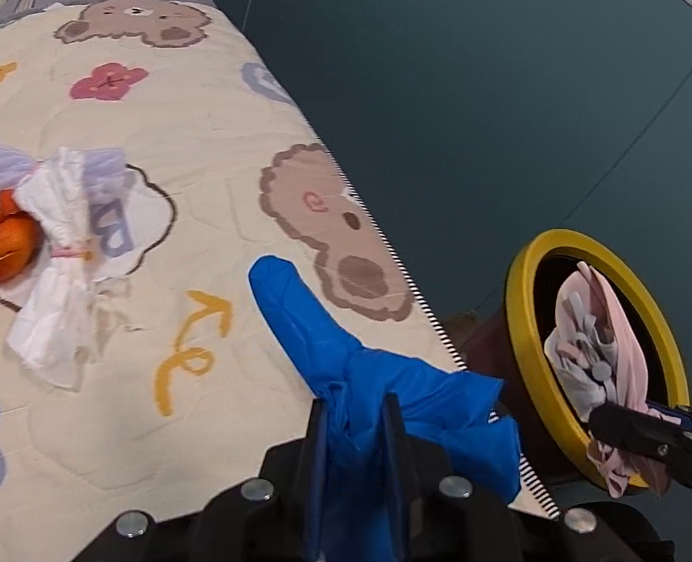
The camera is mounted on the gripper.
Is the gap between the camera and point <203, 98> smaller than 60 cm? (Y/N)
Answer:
Y
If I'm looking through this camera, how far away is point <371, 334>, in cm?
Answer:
around 27 cm
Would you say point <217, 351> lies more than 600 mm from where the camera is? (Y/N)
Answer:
N
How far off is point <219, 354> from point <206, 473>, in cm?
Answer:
around 7 cm
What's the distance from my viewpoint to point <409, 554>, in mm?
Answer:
around 61 mm
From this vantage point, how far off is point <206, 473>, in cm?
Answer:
around 19 cm
